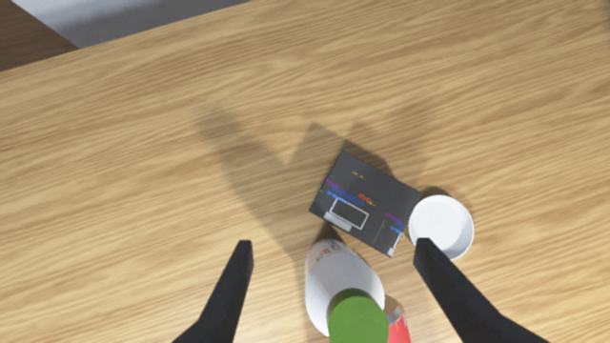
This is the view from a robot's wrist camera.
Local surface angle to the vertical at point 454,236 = 90 degrees
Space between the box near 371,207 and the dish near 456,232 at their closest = 9 mm
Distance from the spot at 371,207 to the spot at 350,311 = 117 mm
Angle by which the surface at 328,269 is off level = 65 degrees
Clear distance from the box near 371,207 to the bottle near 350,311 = 11 mm
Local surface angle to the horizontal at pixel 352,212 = 0 degrees
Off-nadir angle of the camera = 8 degrees
